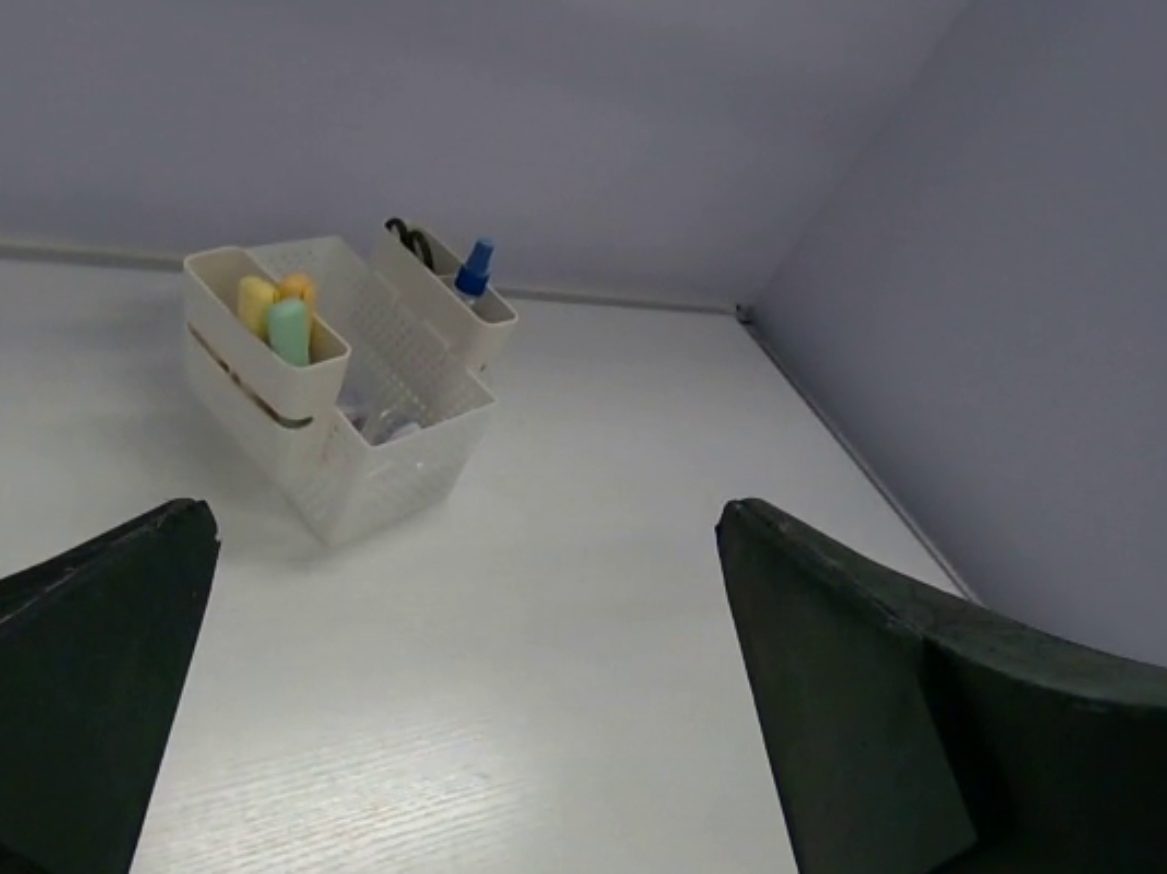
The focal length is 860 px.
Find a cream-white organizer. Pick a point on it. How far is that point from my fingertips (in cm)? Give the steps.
Where the fingertips would meet: pixel (464, 514), depth ~ 14.9 cm
Cream-white organizer: pixel (396, 341), depth ~ 64.7 cm
Forward = object depth - fingertip depth = 64.7 - 14.9 = 49.8 cm
Right of the fingertips ~ -7.1 cm
Down from the fingertips ~ -7.6 cm
Total distance = sqrt(forward**2 + right**2 + down**2) = sqrt(49.8**2 + (-7.1)**2 + (-7.6)**2) = 50.9 cm
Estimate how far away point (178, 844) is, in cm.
41.4
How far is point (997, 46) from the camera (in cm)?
86.5
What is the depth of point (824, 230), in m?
1.047
